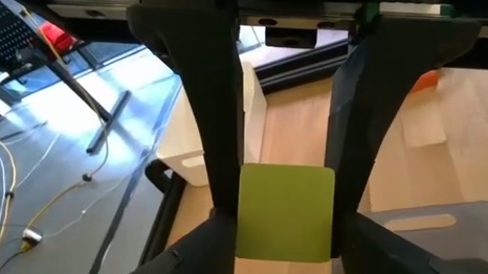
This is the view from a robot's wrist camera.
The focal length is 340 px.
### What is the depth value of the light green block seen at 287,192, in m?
Close to 0.111 m.

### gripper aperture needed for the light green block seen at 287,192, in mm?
Best guess: 30 mm.

